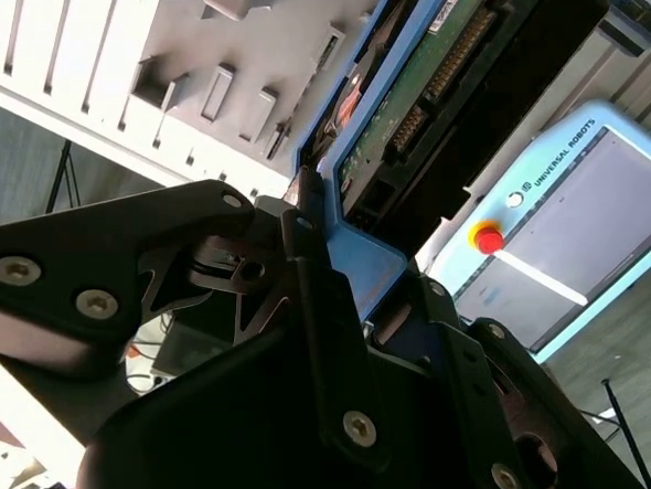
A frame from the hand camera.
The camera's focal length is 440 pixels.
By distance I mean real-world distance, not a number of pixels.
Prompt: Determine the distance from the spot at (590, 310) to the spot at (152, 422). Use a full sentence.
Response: The spot at (152, 422) lies at a distance from the spot at (590, 310) of about 60.6 centimetres.

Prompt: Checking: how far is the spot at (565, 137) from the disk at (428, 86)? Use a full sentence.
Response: A straight line from the spot at (565, 137) to the disk at (428, 86) would be 38.6 centimetres long.

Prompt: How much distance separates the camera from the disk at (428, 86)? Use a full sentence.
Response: The range from the camera to the disk at (428, 86) is 11.7 centimetres.

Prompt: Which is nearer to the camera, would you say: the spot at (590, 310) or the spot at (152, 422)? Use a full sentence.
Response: From the camera's viewpoint, the closer of the spot at (590, 310) and the spot at (152, 422) is the spot at (152, 422).

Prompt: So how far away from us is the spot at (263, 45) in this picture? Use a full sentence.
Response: The spot at (263, 45) sits 41.8 centimetres from the camera.

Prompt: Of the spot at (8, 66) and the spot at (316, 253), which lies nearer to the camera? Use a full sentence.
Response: From the camera's viewpoint, the closer of the spot at (8, 66) and the spot at (316, 253) is the spot at (316, 253).

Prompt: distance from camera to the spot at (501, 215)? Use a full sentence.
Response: The spot at (501, 215) has a depth from the camera of 47.5 centimetres.

